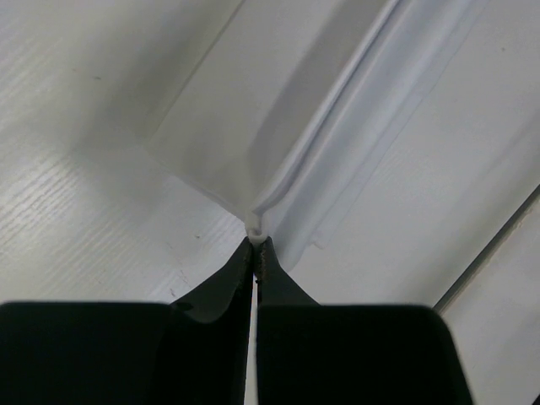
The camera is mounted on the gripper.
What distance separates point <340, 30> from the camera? The camera sees point <340, 30> at a depth of 25.6 centimetres.
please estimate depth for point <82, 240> The camera sees point <82, 240> at a depth of 22.3 centimetres.
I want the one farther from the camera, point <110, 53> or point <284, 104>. Comparing point <110, 53> with point <284, 104>, the object at greater depth is point <284, 104>.
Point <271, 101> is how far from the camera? Point <271, 101> sits 24.6 centimetres from the camera.
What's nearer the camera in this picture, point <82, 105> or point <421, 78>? Of point <82, 105> and point <421, 78>, the camera is closer to point <82, 105>.
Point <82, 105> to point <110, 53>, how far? The 3D distance between point <82, 105> and point <110, 53> comes to 3.6 centimetres.
